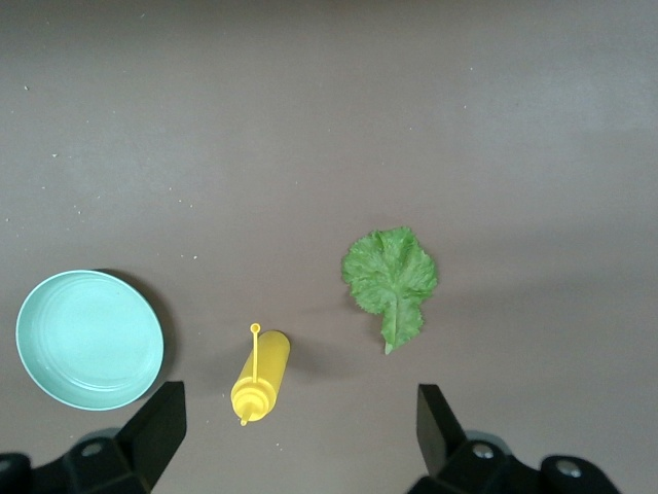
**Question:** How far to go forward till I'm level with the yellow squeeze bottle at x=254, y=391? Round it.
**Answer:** 0.23 m

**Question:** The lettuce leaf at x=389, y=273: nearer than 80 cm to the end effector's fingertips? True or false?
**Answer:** True

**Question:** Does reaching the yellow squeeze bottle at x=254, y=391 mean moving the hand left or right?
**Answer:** Left

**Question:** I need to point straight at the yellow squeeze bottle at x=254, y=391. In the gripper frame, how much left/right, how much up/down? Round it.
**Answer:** 0.07 m to the left, 0.11 m down

